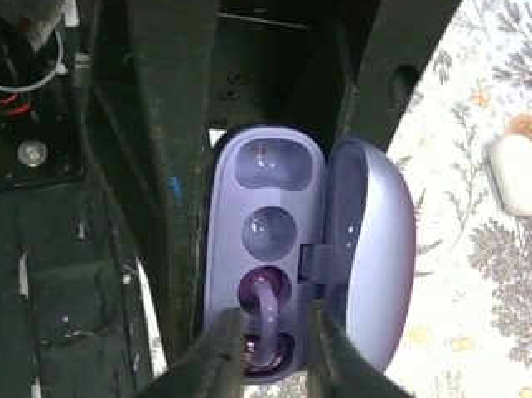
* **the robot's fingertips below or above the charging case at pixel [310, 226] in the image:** below
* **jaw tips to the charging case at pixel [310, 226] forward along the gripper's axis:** 2 centimetres
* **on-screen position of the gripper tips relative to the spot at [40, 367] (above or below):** above
